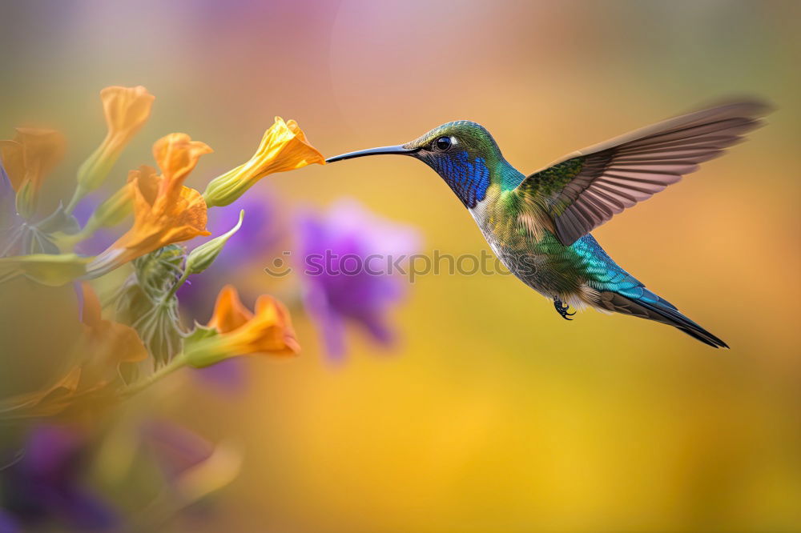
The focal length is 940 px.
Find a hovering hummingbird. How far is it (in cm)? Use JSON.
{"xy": [576, 203], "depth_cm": 19.0}
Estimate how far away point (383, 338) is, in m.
0.218
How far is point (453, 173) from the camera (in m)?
0.194
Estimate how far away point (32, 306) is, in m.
0.145
